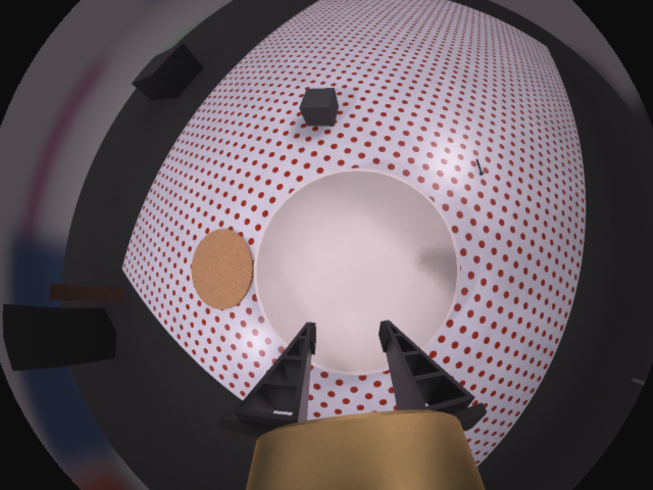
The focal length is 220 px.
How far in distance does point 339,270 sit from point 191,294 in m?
0.209

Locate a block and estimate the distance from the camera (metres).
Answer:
(319, 106), 0.216 metres

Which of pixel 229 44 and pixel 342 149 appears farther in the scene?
pixel 229 44

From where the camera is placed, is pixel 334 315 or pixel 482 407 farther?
pixel 334 315

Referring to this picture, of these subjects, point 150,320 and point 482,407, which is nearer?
point 482,407

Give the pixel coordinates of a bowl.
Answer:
(356, 266)

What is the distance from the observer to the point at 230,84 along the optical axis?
317mm

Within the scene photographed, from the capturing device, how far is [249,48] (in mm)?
1281

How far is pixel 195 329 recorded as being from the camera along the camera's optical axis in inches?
9.65

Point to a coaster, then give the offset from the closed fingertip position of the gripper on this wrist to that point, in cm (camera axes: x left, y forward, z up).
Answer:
(222,268), offset (14.0, 12.6, 1.9)

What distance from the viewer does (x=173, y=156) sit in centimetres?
31.1

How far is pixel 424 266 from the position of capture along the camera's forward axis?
7.46 inches

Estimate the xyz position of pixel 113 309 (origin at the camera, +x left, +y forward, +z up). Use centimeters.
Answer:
(180.5, 113.2, -55.0)

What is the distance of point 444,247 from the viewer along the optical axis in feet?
0.563

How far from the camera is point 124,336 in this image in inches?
41.83

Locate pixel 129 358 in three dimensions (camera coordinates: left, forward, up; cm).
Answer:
(157.5, 102.9, -90.7)

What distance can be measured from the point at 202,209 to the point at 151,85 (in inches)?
90.95

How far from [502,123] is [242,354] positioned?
477 mm

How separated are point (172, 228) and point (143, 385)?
173.7 centimetres

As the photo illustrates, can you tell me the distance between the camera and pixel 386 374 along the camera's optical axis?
19.3cm
